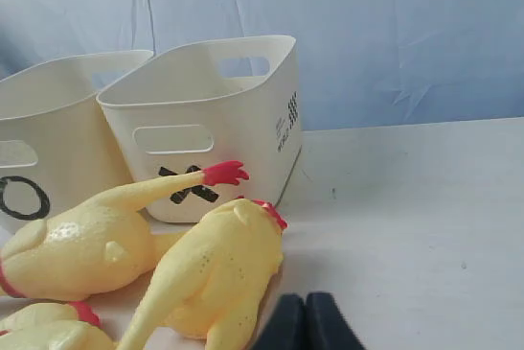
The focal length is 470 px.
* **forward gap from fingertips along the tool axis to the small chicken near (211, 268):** 7.5 inches.
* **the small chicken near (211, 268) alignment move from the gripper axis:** 2.5 inches left; 3.4 inches down.
